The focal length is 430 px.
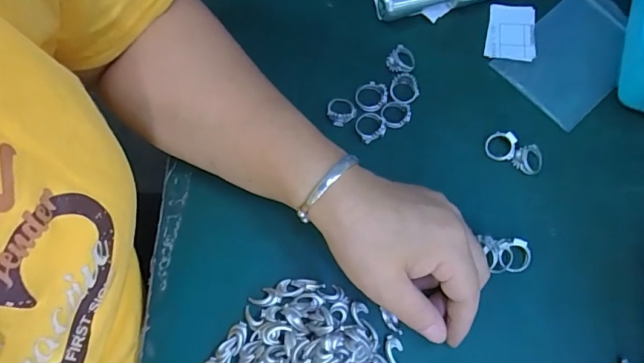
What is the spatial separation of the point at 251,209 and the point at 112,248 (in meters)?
0.102

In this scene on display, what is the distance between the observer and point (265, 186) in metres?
0.268

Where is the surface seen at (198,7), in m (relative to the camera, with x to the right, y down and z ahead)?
(-0.081, -0.113, 0.285)

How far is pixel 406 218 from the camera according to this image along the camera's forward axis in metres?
0.236

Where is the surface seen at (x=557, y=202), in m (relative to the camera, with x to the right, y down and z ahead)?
(0.166, 0.015, 0.304)

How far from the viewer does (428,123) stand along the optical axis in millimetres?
327

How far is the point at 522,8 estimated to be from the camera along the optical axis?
359 millimetres

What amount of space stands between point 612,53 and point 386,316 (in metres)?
0.275

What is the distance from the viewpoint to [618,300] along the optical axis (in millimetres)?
282

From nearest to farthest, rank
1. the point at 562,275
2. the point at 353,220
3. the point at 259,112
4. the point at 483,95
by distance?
the point at 353,220 < the point at 259,112 < the point at 562,275 < the point at 483,95

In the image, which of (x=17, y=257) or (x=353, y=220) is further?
(x=353, y=220)

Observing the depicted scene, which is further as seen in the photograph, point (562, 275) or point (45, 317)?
point (562, 275)

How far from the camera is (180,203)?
12.04 inches

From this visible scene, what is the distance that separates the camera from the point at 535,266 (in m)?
0.291

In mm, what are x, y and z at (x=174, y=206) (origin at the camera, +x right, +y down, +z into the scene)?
(-104, 18, 305)

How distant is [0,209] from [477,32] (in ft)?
1.115

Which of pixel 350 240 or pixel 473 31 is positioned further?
pixel 473 31

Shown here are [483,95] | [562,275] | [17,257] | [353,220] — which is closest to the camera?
[17,257]

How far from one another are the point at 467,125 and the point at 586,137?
0.283ft

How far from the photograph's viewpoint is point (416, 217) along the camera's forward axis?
23.6 cm

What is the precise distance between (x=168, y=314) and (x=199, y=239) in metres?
0.052

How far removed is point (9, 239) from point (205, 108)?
132 mm

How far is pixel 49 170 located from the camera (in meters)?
0.177
